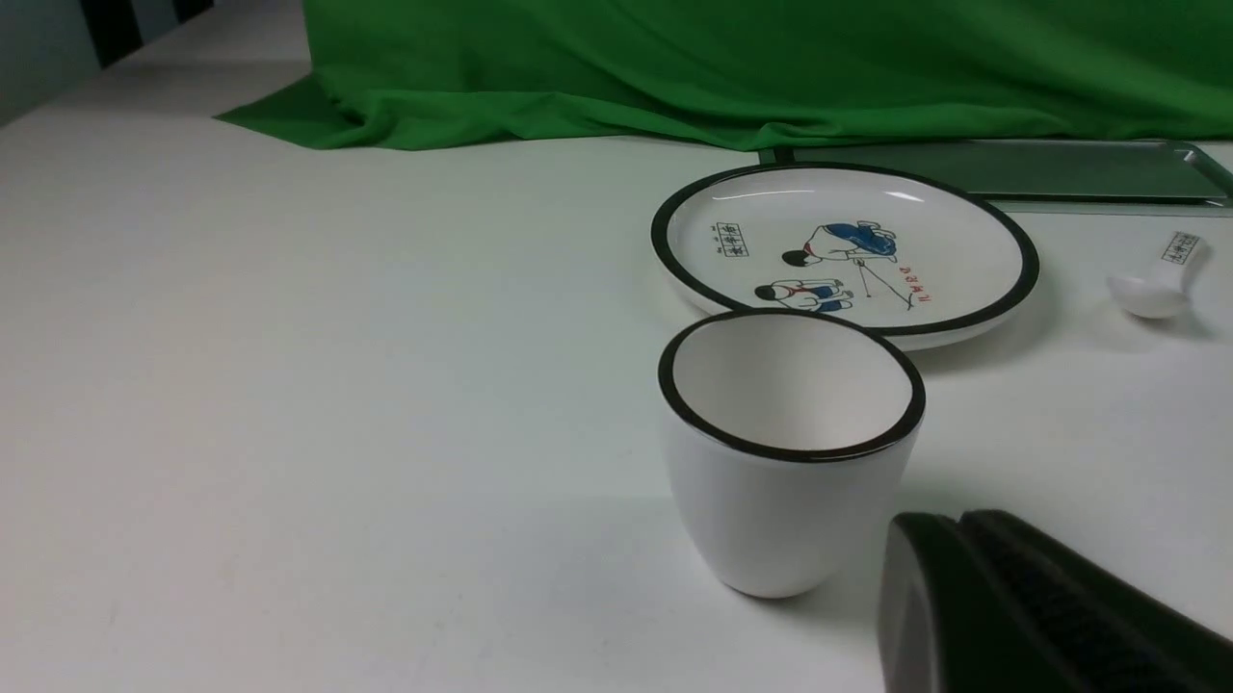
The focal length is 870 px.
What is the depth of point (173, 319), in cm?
43.6
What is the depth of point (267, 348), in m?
0.413
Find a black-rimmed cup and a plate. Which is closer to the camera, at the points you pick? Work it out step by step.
Black-rimmed cup: pixel (794, 391), depth ~ 29.4 cm
Plate: pixel (850, 242), depth ~ 48.1 cm
Depths: 29.4 < 48.1
Answer: black-rimmed cup
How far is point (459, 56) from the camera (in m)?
0.616
